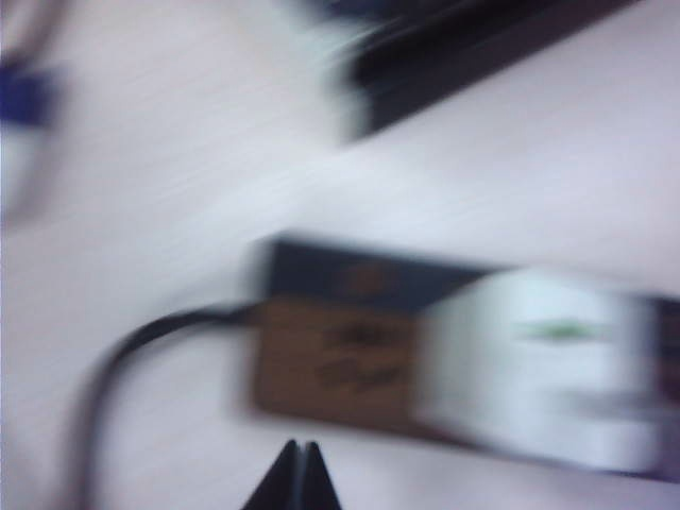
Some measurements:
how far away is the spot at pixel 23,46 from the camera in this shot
0.233 m
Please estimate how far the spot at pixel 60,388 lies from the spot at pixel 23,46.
0.164 m
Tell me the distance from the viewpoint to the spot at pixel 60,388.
0.199 m
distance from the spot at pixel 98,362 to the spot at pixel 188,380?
0.038 m
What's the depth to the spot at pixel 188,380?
0.203 m
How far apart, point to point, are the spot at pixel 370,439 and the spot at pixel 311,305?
0.066 m
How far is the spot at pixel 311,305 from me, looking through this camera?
0.183 m
